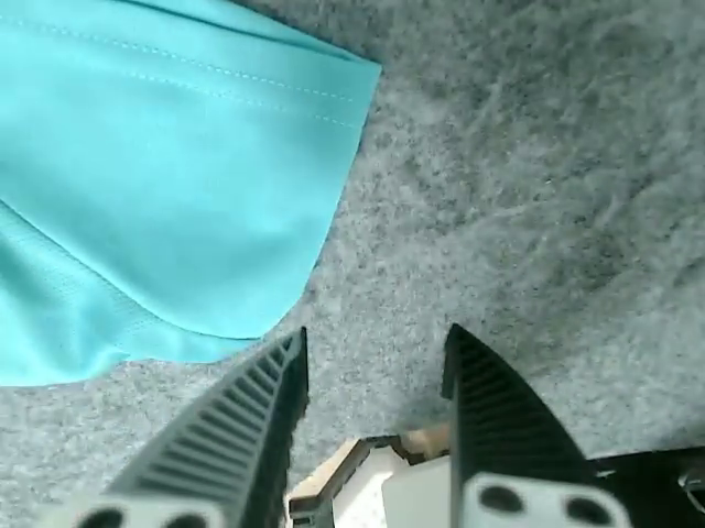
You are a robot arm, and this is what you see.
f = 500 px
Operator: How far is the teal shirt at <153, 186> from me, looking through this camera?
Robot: Approximately 0.152 m
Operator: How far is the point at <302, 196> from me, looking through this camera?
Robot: Approximately 0.158 m
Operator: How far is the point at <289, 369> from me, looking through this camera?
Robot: Approximately 0.111 m
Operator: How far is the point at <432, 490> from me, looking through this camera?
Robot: Approximately 0.235 m
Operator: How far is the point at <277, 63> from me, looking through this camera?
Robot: Approximately 0.139 m
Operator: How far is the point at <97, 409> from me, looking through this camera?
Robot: Approximately 0.209 m
